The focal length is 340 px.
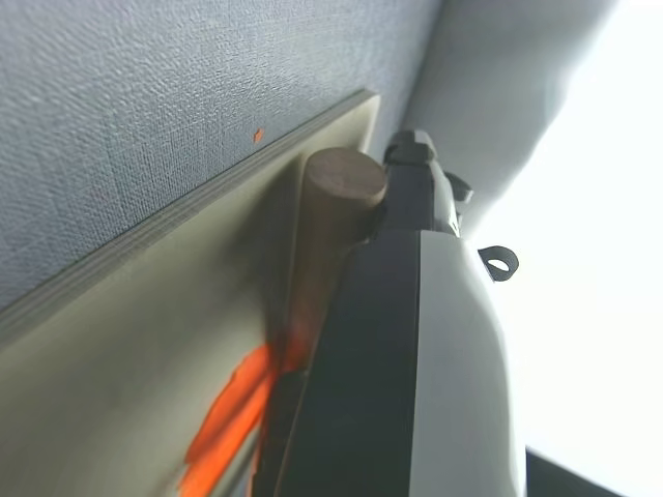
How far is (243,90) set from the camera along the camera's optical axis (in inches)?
2.96

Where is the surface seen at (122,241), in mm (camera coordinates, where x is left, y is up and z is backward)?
(43, 4, -63)

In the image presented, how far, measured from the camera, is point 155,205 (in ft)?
0.22

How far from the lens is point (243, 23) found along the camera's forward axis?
0.07 m

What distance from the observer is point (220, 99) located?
7.0 centimetres

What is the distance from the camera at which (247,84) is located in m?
0.08

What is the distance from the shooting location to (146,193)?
64 mm

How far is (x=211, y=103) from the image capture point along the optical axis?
6.9 cm

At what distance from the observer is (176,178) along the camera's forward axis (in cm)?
7.0

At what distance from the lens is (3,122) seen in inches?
1.55

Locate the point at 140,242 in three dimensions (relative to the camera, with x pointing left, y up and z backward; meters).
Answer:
(0.042, 0.004, -0.067)

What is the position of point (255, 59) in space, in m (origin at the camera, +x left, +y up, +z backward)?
(0.022, 0.045, -0.074)
